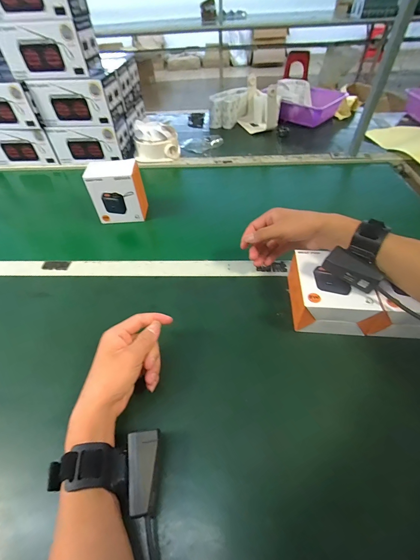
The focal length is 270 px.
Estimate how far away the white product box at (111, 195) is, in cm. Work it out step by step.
Edge pixels: (87, 191), (145, 191)
Physical size ≈ 12.7 cm
Size in the image = 145 − 87 = 58 px
Depth = focal length × physical size ÷ size in the image = 270 × 12.7 ÷ 58 = 59.1 cm
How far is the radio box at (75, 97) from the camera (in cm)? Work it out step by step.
Edge pixels: (34, 105), (122, 98)
Physical size ≈ 23.5 cm
Size in the image = √((122 − 34)² + (105 − 98)²) = 88 px
Depth = focal length × physical size ÷ size in the image = 270 × 23.5 ÷ 88 = 72.1 cm
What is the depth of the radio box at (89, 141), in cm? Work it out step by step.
Edge pixels: (52, 147), (132, 137)
Physical size ≈ 23.8 cm
Size in the image = √((132 − 52)² + (147 − 137)²) = 81 px
Depth = focal length × physical size ÷ size in the image = 270 × 23.8 ÷ 81 = 79.3 cm
